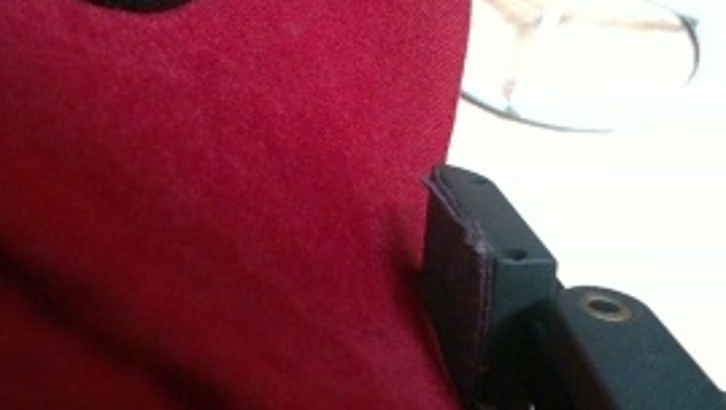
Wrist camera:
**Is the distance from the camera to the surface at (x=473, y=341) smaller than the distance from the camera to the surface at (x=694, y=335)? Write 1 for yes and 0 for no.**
1

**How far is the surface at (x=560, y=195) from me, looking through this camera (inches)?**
~8.6in.

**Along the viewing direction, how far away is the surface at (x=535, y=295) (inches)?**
~3.1in.

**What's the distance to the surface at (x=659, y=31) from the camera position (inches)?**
~11.0in.

